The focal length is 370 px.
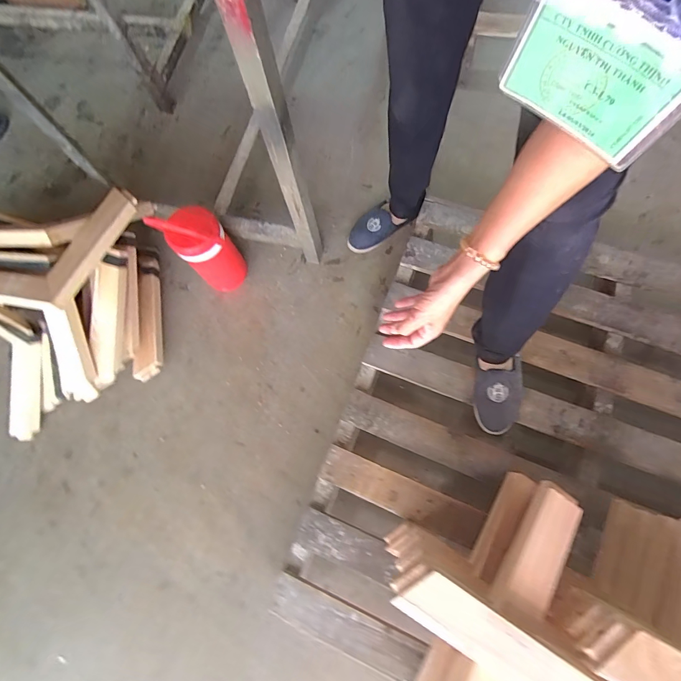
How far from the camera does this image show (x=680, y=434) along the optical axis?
2.906 feet

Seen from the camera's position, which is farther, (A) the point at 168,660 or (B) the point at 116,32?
(B) the point at 116,32

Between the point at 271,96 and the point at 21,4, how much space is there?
147.6 centimetres

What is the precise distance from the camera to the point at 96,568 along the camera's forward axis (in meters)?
0.822

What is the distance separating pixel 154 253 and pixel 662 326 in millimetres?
1281

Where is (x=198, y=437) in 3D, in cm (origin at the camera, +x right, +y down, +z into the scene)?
(-34.9, 23.9, 91.4)

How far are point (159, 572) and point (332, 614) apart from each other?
404 millimetres

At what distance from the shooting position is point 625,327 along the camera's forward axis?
0.789 m

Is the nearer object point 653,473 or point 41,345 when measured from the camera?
point 653,473

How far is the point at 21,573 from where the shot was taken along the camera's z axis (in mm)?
829

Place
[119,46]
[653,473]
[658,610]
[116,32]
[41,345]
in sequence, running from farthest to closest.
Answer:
1. [119,46]
2. [116,32]
3. [41,345]
4. [653,473]
5. [658,610]

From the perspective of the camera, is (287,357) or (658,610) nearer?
(658,610)

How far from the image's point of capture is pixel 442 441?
76.7 centimetres

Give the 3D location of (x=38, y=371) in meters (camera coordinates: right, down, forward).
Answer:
(-0.713, 0.074, 0.878)

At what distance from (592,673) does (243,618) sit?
2.174 ft

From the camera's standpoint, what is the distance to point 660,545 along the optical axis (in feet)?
1.870

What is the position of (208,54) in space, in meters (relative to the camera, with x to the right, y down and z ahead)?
(-0.449, -0.977, 1.271)

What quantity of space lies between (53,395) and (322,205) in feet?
2.799

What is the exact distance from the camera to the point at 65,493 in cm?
87.7

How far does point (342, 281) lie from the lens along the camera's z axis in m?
1.010

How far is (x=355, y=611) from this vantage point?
0.696 m

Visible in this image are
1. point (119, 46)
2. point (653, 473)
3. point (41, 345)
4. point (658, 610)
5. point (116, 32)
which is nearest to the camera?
point (658, 610)

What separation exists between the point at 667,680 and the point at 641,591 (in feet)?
0.638
